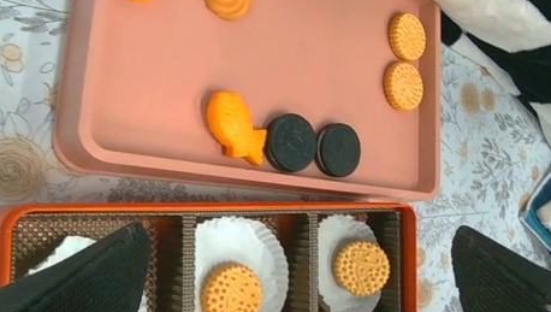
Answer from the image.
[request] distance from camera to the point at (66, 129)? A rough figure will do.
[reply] About 0.32 m.
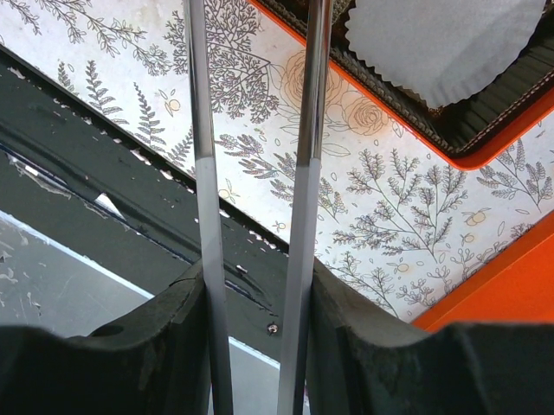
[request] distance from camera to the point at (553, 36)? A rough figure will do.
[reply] About 0.19 m.
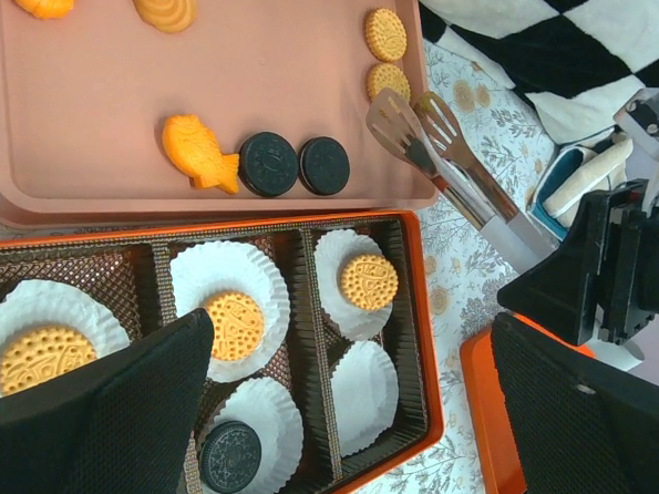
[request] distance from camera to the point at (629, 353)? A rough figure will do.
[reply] About 0.31 m.
